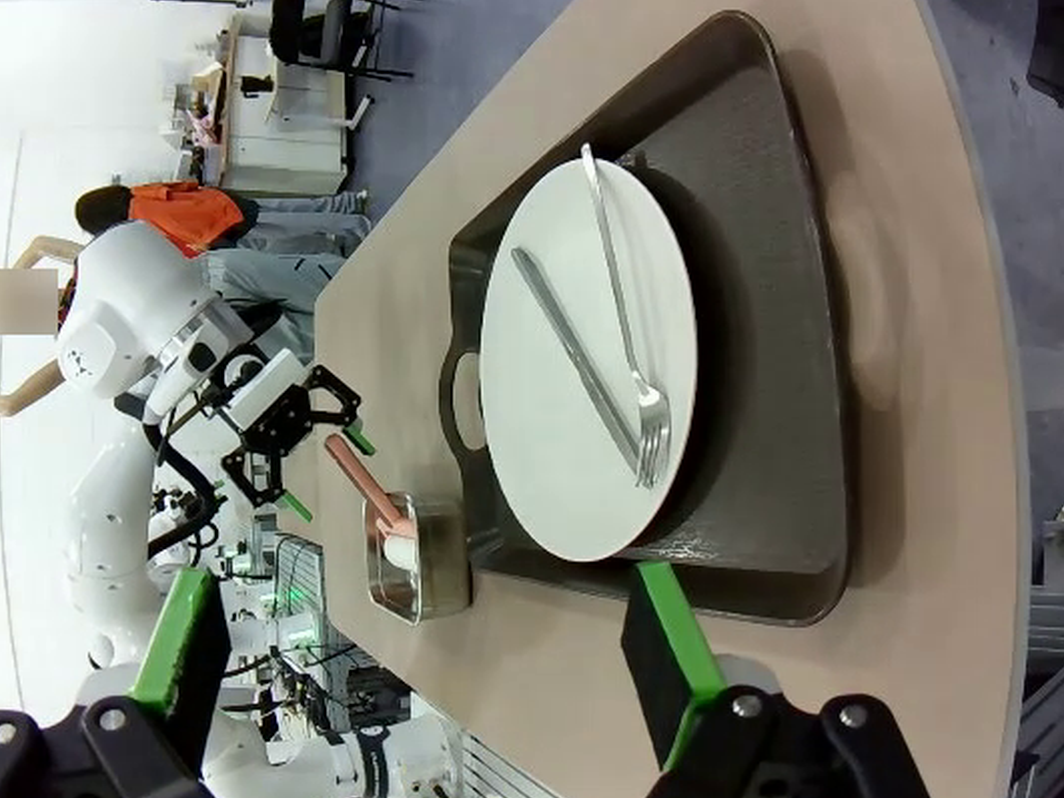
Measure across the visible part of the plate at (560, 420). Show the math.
Physical size ≈ 23.3 cm
Edge pixels: (588, 191), (588, 560)
Size in pixels = 560 - 191 = 369 px
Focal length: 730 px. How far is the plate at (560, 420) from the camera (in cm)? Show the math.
Depth = focal length × physical size / size in pixels = 730 × 23.3 / 369 = 46.1 cm
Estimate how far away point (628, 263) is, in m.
0.409
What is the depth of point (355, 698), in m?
2.185
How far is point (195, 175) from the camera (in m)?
4.604
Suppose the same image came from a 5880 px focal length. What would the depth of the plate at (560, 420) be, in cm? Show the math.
Depth = focal length × physical size / size in pixels = 5880 × 23.3 / 369 = 371.3 cm
